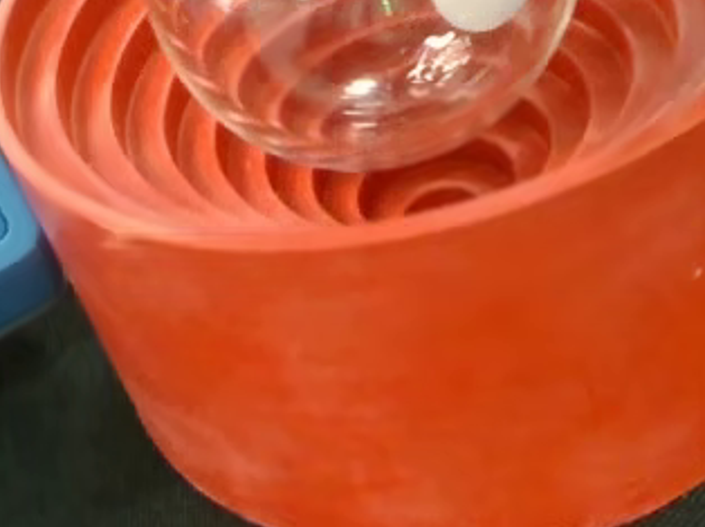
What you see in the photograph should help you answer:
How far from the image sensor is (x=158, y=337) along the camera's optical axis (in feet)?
0.460

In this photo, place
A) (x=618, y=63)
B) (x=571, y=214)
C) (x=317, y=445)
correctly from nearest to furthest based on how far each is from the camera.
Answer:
1. (x=571, y=214)
2. (x=317, y=445)
3. (x=618, y=63)

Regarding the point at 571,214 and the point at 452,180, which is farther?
the point at 452,180

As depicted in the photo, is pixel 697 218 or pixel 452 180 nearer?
pixel 697 218

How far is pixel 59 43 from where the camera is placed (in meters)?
0.161

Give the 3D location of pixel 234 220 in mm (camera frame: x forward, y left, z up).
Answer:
(150, 13, 5)

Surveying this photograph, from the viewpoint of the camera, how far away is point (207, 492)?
0.536ft

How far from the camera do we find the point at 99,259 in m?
0.136

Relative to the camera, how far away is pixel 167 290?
5.17 inches

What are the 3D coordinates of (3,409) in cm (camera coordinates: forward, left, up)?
(18.2, 4.7, -2.0)

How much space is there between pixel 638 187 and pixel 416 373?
2.7 centimetres

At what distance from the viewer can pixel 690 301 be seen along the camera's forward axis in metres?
0.134

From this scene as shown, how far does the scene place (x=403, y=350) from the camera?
0.128 meters

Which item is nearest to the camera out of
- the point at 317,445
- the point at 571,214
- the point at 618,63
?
the point at 571,214

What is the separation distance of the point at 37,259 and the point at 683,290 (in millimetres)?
79

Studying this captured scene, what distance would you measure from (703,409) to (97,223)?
0.214 ft

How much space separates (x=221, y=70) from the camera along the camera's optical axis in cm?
14.7

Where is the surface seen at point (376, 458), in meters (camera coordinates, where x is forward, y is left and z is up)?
(0.140, -0.002, -0.020)

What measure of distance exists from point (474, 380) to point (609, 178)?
0.024 m

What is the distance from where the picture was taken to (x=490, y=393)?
5.22 inches

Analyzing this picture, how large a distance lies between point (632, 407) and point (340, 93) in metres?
0.044

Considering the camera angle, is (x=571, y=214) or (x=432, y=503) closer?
(x=571, y=214)
